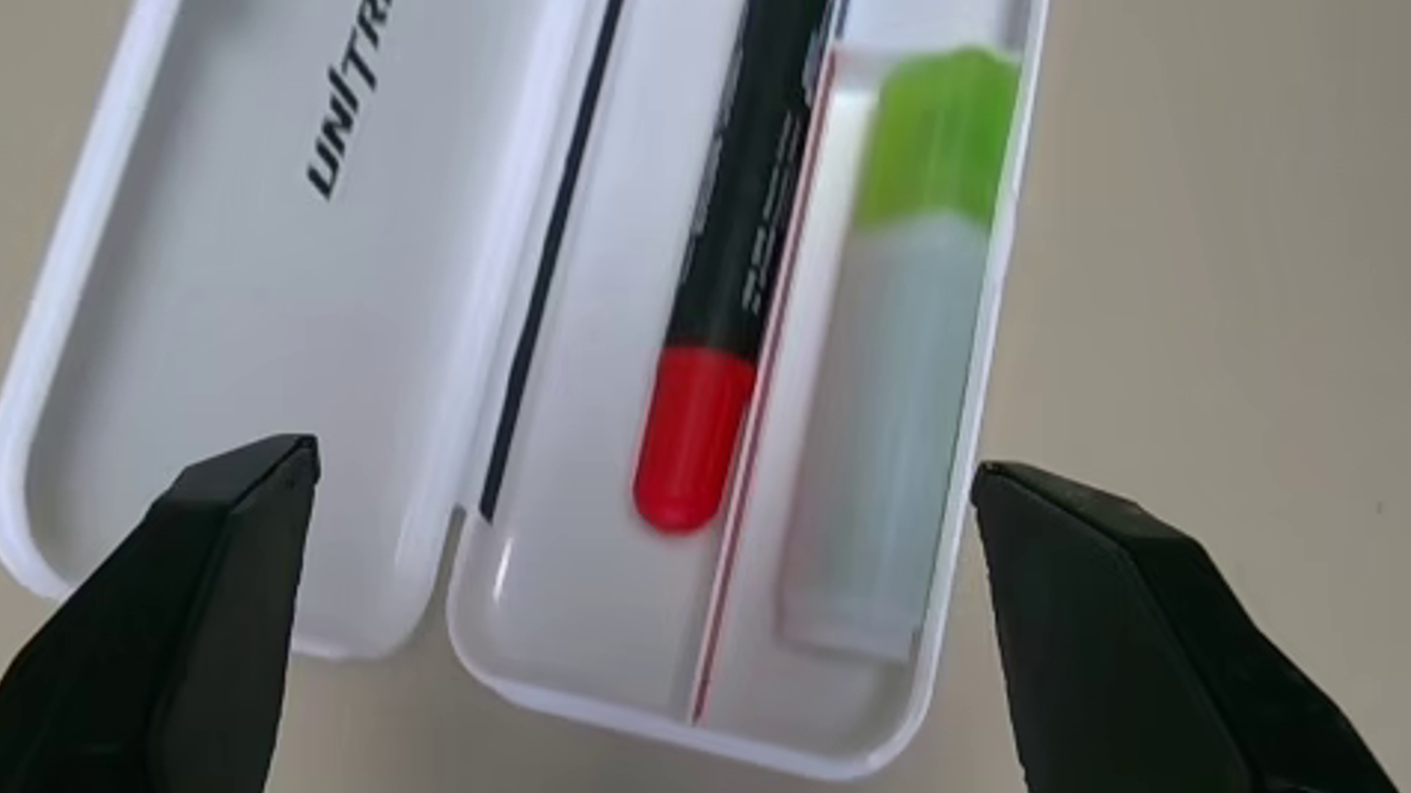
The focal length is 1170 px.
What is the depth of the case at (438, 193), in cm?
19.3
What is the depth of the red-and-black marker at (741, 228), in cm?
22.3
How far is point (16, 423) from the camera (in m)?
0.150
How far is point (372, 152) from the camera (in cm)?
20.3
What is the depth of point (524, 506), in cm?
22.5
